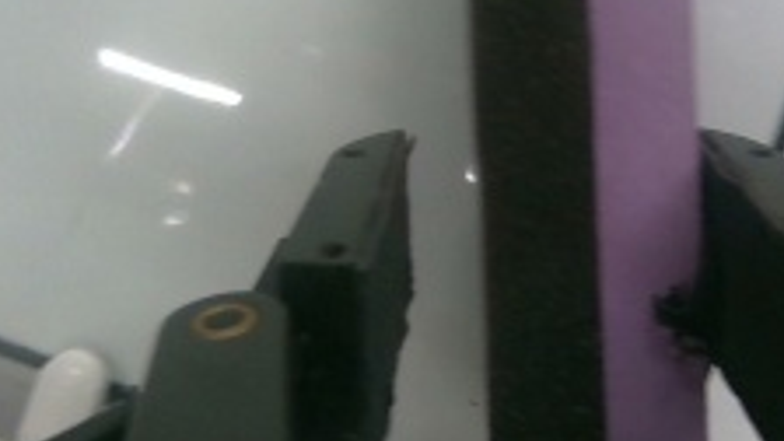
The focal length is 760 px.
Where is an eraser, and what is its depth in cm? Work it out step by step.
Location: (582, 82)
Edges: (477, 118), (694, 108)
Size in the image = √((694 - 477)² + (118 - 108)²) = 217 px
Physical size ≈ 2.5 cm
Distance = focal length · physical size / size in the image = 760 · 2.5 / 217 = 8.8 cm
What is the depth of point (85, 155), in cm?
14.5
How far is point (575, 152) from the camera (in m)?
0.09
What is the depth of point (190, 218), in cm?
14.5
